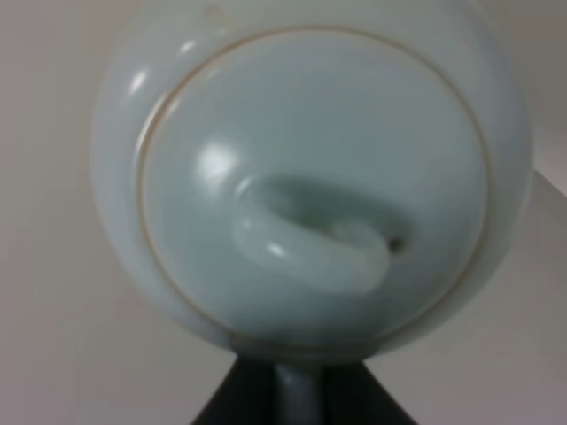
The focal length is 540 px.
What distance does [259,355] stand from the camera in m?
0.103

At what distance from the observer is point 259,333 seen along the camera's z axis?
0.358 feet

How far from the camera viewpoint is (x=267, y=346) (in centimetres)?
10.7

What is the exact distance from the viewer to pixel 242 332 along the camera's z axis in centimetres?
11.0

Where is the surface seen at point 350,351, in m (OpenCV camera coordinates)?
(0.013, 0.027, 0.108)

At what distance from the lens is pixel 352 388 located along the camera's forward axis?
0.310 ft

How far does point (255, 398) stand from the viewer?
91 mm

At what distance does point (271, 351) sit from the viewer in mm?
108

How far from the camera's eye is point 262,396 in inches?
3.65

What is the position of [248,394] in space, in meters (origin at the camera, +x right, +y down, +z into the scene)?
(-0.007, 0.030, 0.091)

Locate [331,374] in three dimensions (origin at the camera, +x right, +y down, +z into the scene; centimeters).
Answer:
(0.8, 2.9, 9.9)

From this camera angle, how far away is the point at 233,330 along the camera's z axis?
112 millimetres
